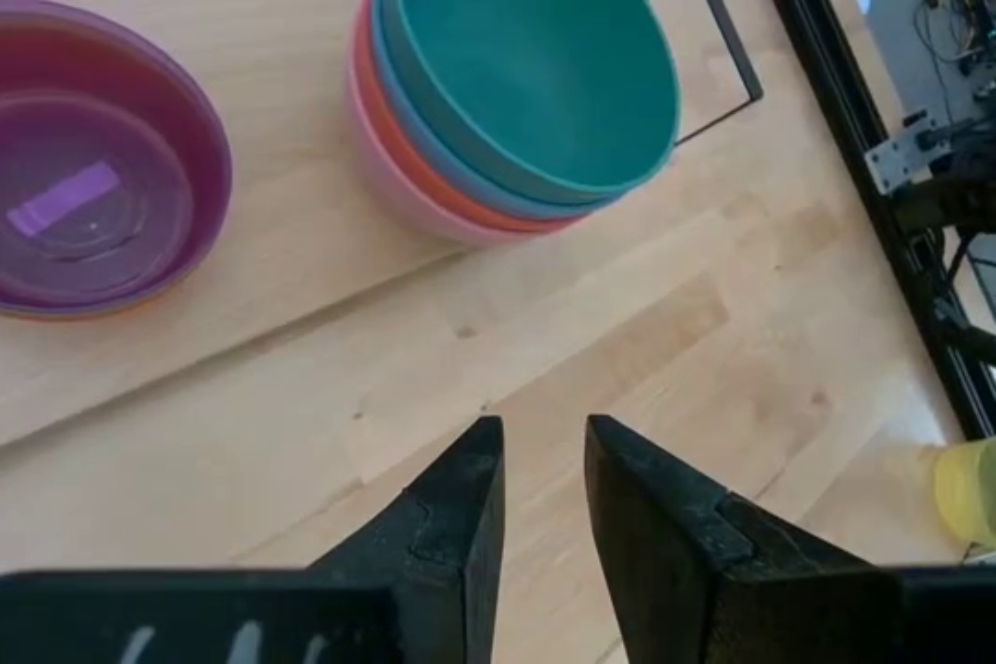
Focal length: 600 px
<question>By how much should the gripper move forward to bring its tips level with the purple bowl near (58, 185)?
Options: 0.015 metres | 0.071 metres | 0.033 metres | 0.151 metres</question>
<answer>0.151 metres</answer>
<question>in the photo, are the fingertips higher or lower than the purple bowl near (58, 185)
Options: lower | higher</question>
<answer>lower</answer>
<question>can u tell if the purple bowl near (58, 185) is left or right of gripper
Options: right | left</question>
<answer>left</answer>
